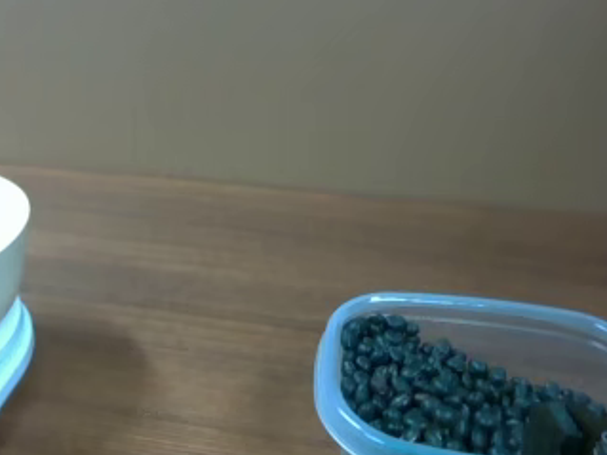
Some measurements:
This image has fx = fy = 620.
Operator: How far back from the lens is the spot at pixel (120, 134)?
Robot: 24.8 inches.
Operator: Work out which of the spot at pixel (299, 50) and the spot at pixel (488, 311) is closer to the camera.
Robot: The spot at pixel (488, 311).
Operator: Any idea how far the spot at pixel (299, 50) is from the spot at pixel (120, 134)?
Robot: 8.1 inches.
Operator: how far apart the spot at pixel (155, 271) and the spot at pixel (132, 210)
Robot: 4.4 inches.
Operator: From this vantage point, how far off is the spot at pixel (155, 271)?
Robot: 19.0 inches.
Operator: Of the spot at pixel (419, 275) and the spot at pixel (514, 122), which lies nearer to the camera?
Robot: The spot at pixel (419, 275).
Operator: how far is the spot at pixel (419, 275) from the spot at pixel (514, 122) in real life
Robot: 7.6 inches.
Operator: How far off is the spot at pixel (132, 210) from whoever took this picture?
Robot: 22.5 inches.
